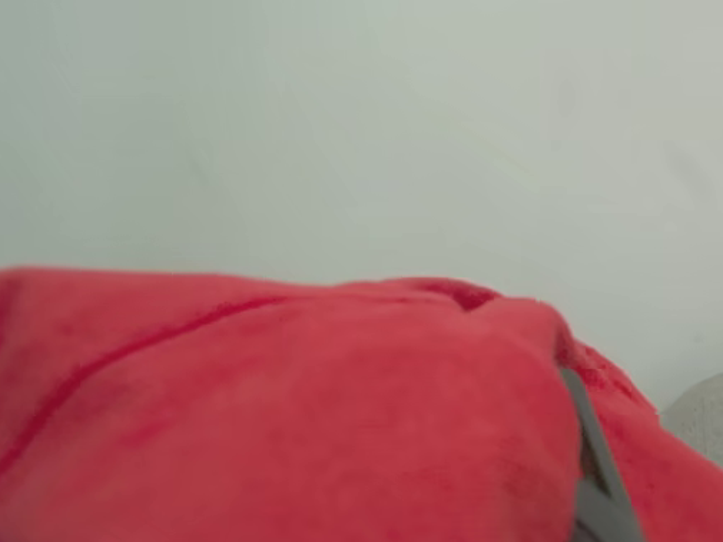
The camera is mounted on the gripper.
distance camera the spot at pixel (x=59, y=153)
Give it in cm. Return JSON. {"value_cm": 72.7}
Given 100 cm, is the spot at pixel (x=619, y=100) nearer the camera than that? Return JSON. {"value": true}
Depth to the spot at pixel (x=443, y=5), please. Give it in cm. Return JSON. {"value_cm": 55.1}
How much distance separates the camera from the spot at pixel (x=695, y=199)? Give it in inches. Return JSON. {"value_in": 20.9}
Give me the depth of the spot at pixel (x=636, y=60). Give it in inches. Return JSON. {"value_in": 20.2}
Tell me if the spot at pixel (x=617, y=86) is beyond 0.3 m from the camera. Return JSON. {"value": true}
